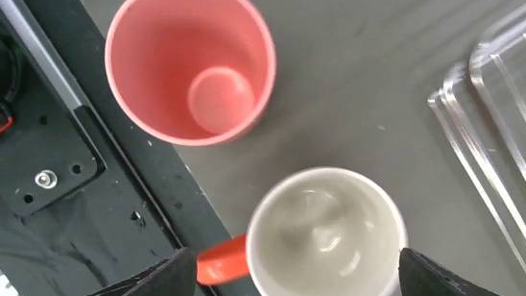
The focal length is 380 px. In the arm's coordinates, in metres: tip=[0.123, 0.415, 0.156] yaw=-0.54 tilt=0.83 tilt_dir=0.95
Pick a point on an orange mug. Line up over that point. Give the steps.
Orange mug: at (322, 242)
Spot straight below the gripper: (283, 222)
Offset right in the picture ≈ 0.030 m
Offset up in the picture ≈ -0.016 m
Picture right, in the arm's axes = (cos(yaw), sin(yaw)) = (cos(-0.54), sin(-0.54)) = (0.858, -0.514)
Picture up, in the arm's axes = (-sin(yaw), cos(yaw)) = (0.514, 0.858)
Move = offset right * picture right + offset up * picture up = 0.030 * (0.858, -0.514) + (-0.016) * (0.514, 0.858) = (0.018, -0.029) m
New position = tip + move = (0.123, 0.415) + (0.018, -0.029) = (0.141, 0.386) m
Length of the move = sqrt(0.018^2 + (-0.029)^2) = 0.034 m
Lined up to begin with (within 0.02 m)? 0.034 >= 0.02, so no
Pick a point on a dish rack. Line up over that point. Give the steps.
Dish rack: at (523, 111)
Spot straight below the gripper: (283, 222)
Offset right in the picture ≈ 0.189 m
Offset up in the picture ≈ 0.089 m
Picture right, in the arm's axes = (cos(yaw), sin(yaw)) = (cos(-0.54), sin(-0.54)) = (0.858, -0.514)
Picture up, in the arm's axes = (-sin(yaw), cos(yaw)) = (0.514, 0.858)
Move = offset right * picture right + offset up * picture up = 0.189 * (0.858, -0.514) + 0.089 * (0.514, 0.858) = (0.208, -0.021) m
New position = tip + move = (0.123, 0.415) + (0.208, -0.021) = (0.331, 0.394) m
Length of the move = sqrt(0.208^2 + (-0.021)^2) = 0.209 m
Lined up to begin with (within 0.02 m)? 0.209 >= 0.02, so no
